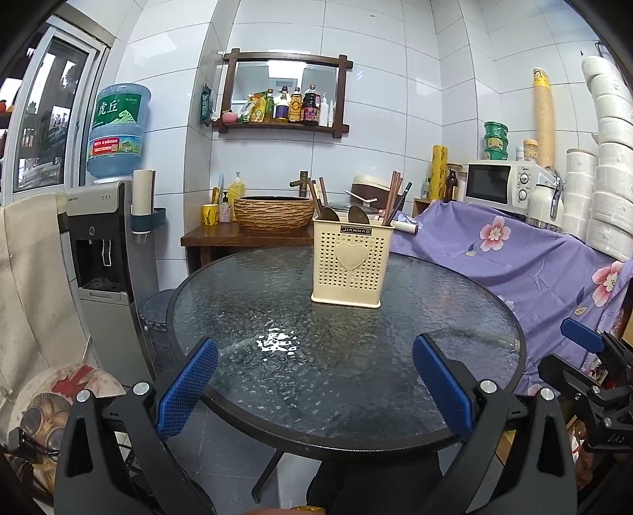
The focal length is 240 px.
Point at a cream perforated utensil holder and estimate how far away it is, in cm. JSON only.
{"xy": [350, 252], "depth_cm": 41.9}
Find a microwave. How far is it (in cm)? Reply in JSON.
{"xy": [499, 185], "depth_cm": 84.5}
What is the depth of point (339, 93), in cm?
116.5
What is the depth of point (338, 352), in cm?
32.5
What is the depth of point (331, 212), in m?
0.455
